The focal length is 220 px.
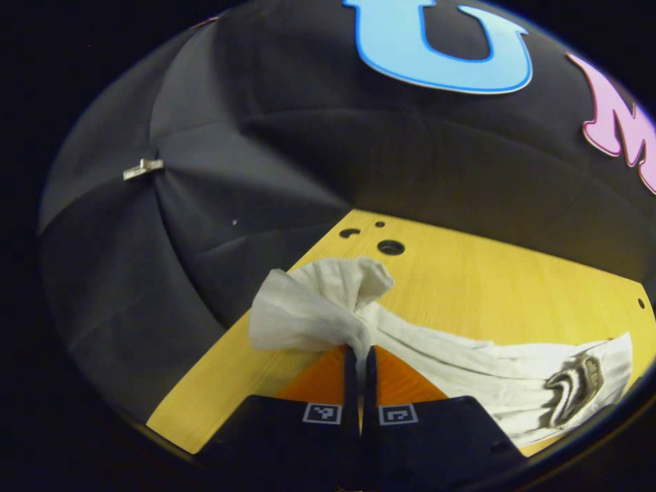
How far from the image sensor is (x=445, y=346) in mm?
193

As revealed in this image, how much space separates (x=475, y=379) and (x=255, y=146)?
24.68 inches

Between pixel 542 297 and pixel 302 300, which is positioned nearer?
pixel 302 300

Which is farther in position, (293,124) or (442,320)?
(293,124)

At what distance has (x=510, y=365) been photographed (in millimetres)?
145

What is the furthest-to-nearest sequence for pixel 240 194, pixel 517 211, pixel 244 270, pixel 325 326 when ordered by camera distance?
1. pixel 244 270
2. pixel 240 194
3. pixel 517 211
4. pixel 325 326

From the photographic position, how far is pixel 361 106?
0.310m

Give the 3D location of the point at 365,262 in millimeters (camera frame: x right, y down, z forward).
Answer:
(31, 15, 175)

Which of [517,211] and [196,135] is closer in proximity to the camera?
[517,211]

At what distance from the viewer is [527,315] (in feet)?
0.703

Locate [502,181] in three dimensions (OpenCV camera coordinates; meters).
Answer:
(0.308, -0.138, 0.285)

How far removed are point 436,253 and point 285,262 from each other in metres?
0.401

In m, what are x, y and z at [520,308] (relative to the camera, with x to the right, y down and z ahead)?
(0.297, 0.113, 0.230)

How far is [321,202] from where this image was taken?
0.536m

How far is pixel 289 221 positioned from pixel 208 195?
0.755 feet

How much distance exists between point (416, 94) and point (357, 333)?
0.378 meters

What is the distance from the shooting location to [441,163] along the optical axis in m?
0.330

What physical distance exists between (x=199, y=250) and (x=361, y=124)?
511 millimetres

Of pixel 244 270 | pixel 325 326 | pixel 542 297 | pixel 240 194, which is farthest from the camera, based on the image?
pixel 244 270

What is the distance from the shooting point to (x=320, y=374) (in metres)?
0.095

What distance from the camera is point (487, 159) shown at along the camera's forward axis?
272 millimetres

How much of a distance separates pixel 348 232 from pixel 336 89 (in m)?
0.337

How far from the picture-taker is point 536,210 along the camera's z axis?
280 millimetres
